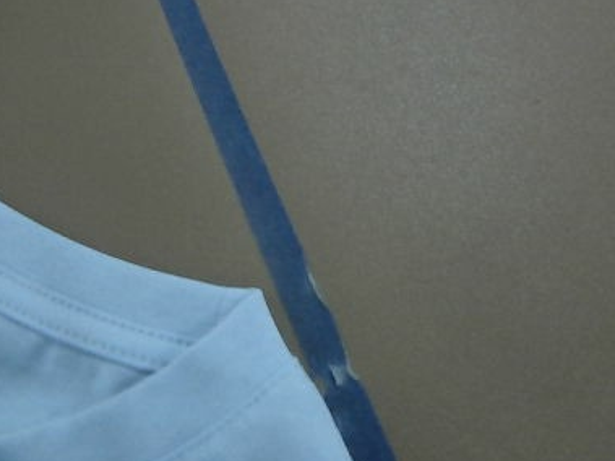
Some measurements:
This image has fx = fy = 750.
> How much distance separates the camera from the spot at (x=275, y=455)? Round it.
Approx. 17 centimeters.
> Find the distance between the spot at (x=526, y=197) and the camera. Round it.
Approx. 19 centimeters.
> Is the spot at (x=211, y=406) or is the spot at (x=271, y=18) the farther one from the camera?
The spot at (x=271, y=18).
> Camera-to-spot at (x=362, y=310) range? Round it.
Approx. 18 centimeters.
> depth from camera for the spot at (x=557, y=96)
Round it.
Approx. 20 centimeters.
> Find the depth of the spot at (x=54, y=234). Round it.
Approx. 20 centimeters.
